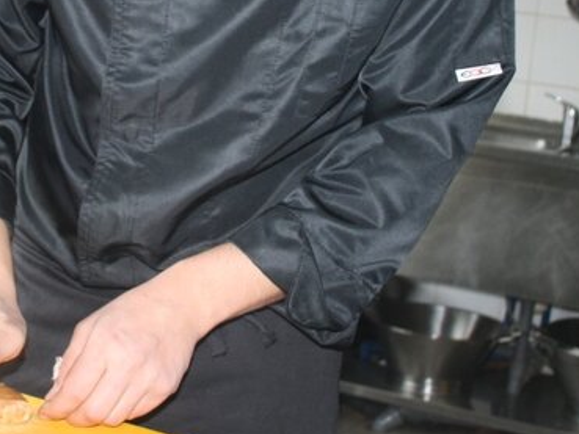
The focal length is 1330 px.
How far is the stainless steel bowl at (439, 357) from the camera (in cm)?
361.1
